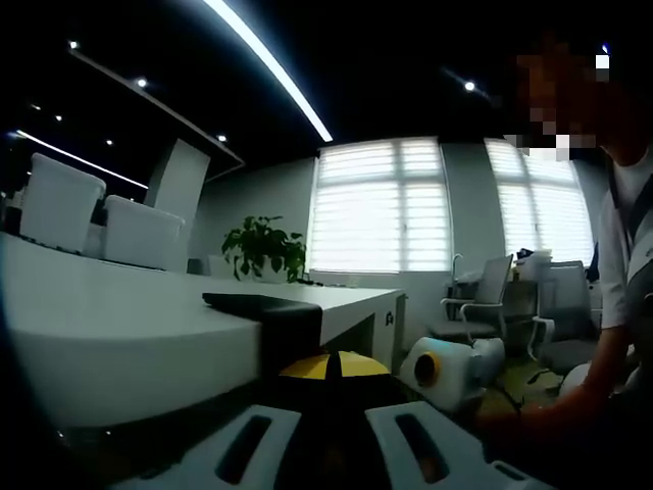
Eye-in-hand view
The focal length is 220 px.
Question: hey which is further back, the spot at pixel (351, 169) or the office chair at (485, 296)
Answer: The spot at pixel (351, 169) is more distant.

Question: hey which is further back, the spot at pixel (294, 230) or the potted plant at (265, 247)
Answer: The spot at pixel (294, 230) is more distant.

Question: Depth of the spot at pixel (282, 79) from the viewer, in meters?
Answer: The depth is 1.581 meters.

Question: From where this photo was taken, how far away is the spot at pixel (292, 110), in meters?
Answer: Approximately 2.480 meters.

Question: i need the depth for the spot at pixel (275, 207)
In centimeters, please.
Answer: The depth is 310.1 centimeters.

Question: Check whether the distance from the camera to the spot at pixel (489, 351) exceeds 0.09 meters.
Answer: yes

